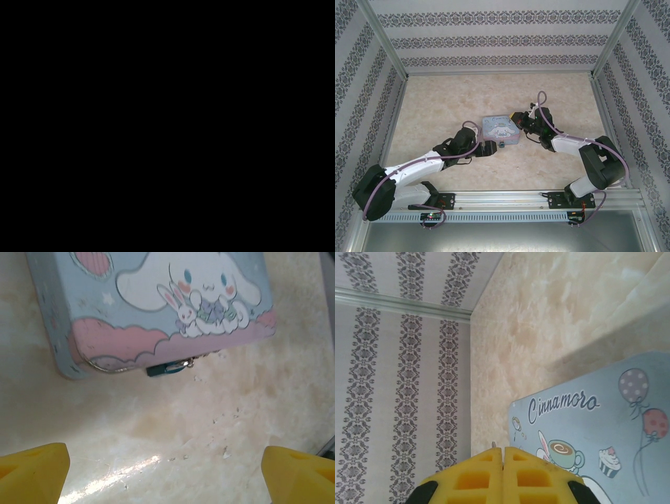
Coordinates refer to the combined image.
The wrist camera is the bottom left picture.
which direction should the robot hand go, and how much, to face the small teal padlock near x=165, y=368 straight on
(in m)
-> 0.001 m to the left and 0.006 m up
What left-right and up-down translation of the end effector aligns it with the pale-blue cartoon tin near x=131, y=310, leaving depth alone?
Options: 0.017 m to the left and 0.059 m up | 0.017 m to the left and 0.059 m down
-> 0.017 m to the left and 0.059 m up
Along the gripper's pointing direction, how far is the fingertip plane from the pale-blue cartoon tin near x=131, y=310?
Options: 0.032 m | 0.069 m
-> 0.032 m
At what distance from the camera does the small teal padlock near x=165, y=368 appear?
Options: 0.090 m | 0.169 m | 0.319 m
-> 0.169 m
